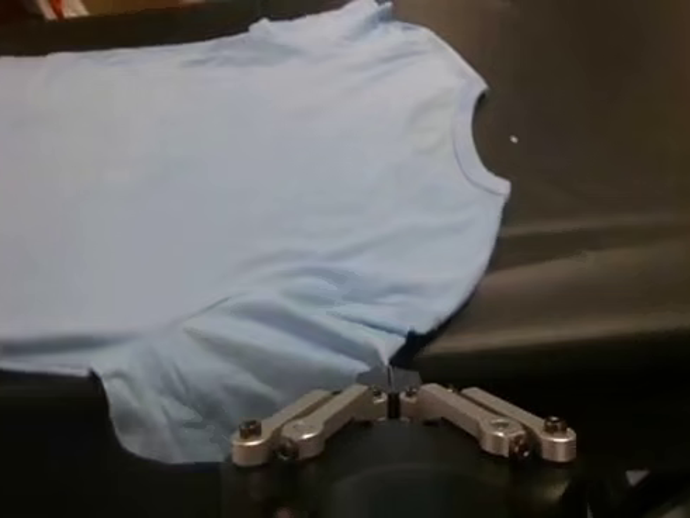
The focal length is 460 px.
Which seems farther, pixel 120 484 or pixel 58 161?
pixel 58 161

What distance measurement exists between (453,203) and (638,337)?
0.145 metres

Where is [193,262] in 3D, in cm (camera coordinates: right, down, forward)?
(-10.4, 0.2, 32.2)

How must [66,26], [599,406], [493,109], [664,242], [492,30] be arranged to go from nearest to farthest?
1. [599,406]
2. [664,242]
3. [493,109]
4. [492,30]
5. [66,26]

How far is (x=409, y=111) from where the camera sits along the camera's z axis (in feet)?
1.366

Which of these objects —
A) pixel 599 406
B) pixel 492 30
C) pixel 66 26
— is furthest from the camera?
pixel 66 26

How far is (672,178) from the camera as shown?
32.6 cm

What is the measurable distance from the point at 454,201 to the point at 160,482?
26.0 centimetres

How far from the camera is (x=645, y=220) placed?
30.4 centimetres

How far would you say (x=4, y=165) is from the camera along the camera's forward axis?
1.433 feet

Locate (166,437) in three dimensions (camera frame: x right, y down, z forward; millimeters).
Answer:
(-98, 98, 256)

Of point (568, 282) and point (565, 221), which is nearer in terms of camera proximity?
point (568, 282)

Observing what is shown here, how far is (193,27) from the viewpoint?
597 millimetres

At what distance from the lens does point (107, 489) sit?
28.0cm

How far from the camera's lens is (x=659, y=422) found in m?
0.259

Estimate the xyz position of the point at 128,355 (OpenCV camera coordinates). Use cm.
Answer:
(-12.5, 5.6, 27.1)

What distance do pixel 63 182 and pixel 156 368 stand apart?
0.237 meters

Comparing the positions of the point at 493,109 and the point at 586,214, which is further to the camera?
the point at 493,109

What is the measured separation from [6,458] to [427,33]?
0.519 m

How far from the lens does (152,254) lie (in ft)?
1.096

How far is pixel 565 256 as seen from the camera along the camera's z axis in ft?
0.960

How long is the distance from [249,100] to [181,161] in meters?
0.103

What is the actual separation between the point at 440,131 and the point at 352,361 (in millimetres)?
229
